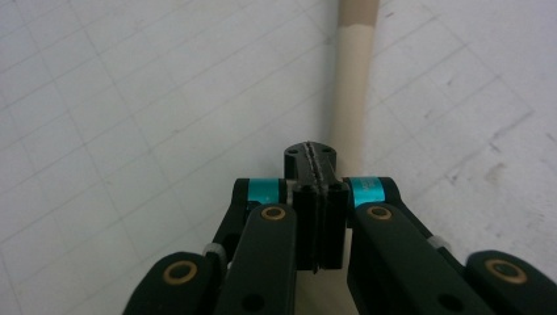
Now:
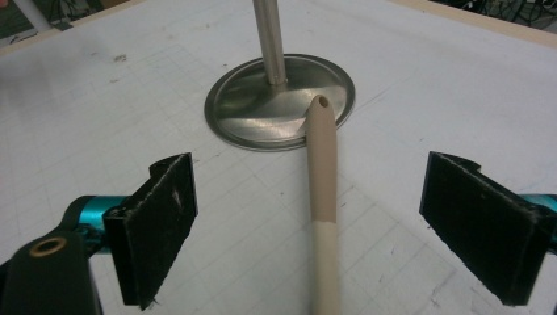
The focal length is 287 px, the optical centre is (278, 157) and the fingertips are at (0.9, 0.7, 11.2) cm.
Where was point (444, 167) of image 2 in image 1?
out of view
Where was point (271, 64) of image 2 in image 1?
out of view
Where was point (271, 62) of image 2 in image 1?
out of view
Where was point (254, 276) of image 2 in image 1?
[255, 96]
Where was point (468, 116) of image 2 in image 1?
out of view
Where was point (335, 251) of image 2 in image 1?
[369, 72]
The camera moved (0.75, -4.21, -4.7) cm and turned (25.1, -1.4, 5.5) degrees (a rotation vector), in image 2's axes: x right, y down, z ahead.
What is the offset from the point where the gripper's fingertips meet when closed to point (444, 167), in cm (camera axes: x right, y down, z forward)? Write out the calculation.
In image 1: out of view, so can't triangulate
Estimated depth ≈ 8.5 cm
Right of the camera = (x − centre x) × depth / focal length = (444 − 278) × 8.5 / 287 = 4.9 cm
Down from the camera = (y − centre y) × depth / focal length = (167 − 157) × 8.5 / 287 = 0.3 cm
Offset = (right, down, depth) − fingertips = (4.9, 0.3, 8.5) − (0.9, 0.7, 11.2) = (4.0, -0.4, -2.7) cm
Between the fingers? maybe
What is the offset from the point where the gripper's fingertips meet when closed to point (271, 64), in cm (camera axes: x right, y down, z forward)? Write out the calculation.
In image 1: out of view, so can't triangulate
Estimated depth ≈ 25.1 cm
Right of the camera = (x − centre x) × depth / focal length = (271 − 278) × 25.1 / 287 = -0.6 cm
Down from the camera = (y − centre y) × depth / focal length = (64 − 157) × 25.1 / 287 = -8.1 cm
Offset = (right, down, depth) − fingertips = (-0.6, -8.1, 25.1) − (0.9, 0.7, 11.2) = (-1.5, -8.8, 13.9) cm
Between the fingers? no
